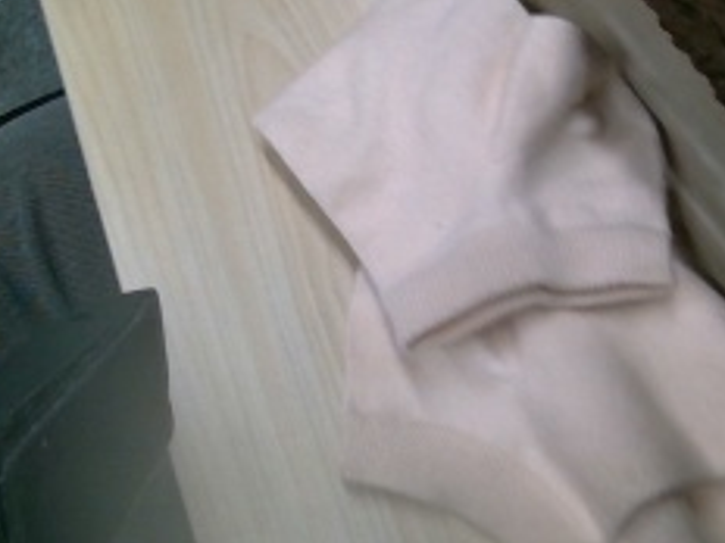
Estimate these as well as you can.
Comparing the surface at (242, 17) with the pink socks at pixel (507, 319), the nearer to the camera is the pink socks at pixel (507, 319).
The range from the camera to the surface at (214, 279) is 211 millimetres.
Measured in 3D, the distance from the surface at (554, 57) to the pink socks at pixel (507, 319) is 71 millimetres.
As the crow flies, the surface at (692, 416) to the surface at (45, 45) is 1328 millimetres.
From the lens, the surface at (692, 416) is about 154 millimetres away.
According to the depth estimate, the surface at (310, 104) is 205 millimetres from the camera.
